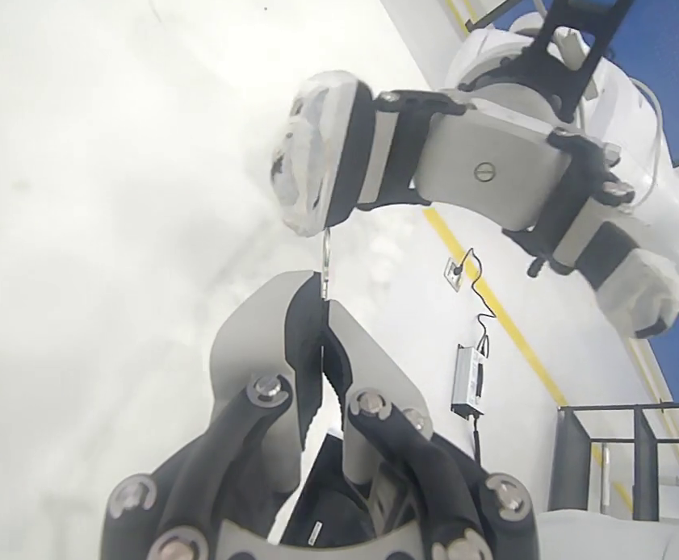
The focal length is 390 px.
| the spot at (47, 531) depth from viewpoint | 17 centimetres. |
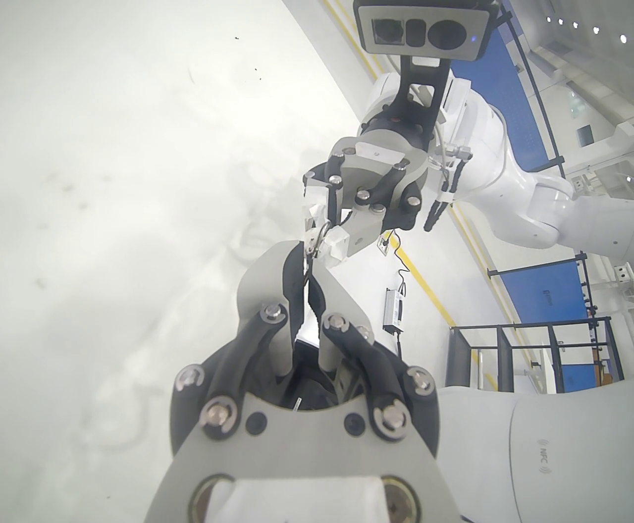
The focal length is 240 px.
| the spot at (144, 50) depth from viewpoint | 24 centimetres. |
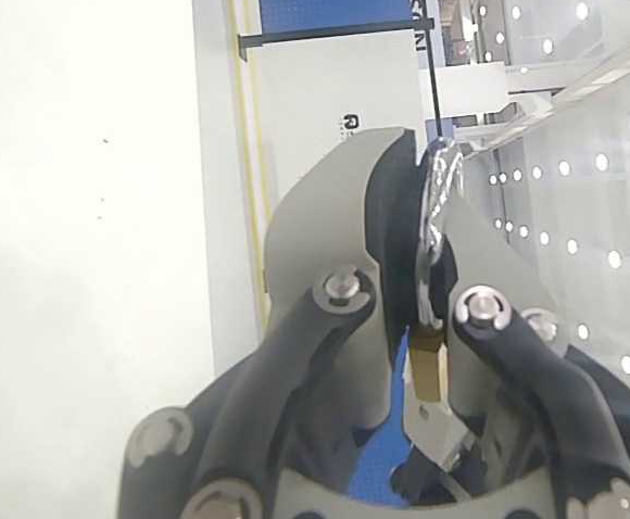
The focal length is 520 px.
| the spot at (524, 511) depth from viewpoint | 7 centimetres. |
